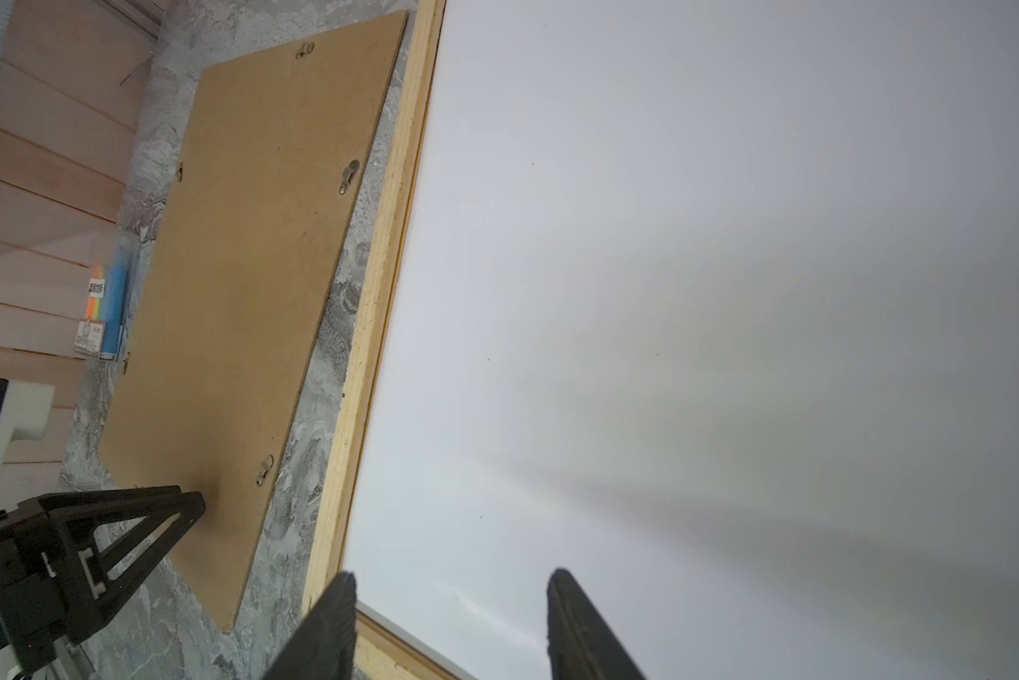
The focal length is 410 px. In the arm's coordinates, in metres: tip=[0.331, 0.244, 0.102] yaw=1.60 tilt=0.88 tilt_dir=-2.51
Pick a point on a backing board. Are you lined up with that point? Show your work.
Backing board: pixel (247, 286)
Where the gripper would land if lowered vertically: (568, 535)
Gap right in the picture ≈ -0.247 m
Gap up in the picture ≈ 0.155 m
Picture right, in the arm's axes = (cos(yaw), sin(yaw)) = (cos(1.60), sin(1.60)) = (-0.029, 1.000)
Picture up, in the arm's axes = (-sin(yaw), cos(yaw)) = (-1.000, -0.029)
Move = gap right × picture right + gap up × picture up = -0.247 × (-0.029, 1.000) + 0.155 × (-1.000, -0.029) = (-0.148, -0.251) m
Target = tip + move = (0.331, 0.244) + (-0.148, -0.251) = (0.183, -0.007) m
Length of the move = √((-0.148)² + (-0.251)²) = 0.291 m
Lined up (within 0.02 m)? 0.291 ≥ 0.02, so no
